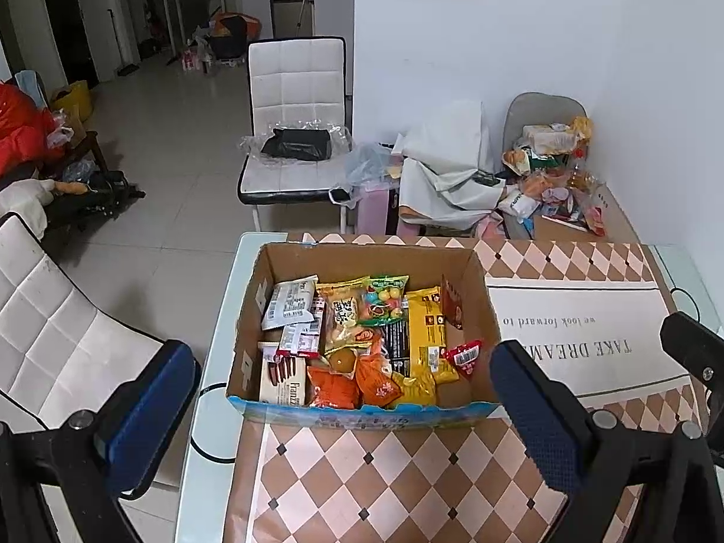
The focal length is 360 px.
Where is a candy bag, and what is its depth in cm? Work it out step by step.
Location: (385, 292)
Endpoints: (380, 325), (386, 277)
Apparent span = sqrt((386 - 380)^2 + (325 - 277)^2) = 48 px
True span: about 7.3 cm
Depth = focal length * true span / apparent span = 360 * 7.3 / 48 = 54.8 cm
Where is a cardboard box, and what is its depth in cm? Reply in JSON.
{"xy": [338, 262], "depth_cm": 56.0}
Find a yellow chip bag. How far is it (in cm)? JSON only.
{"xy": [427, 321], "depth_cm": 51.7}
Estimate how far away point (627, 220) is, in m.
0.96
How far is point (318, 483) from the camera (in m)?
0.40
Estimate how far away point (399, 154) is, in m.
1.21
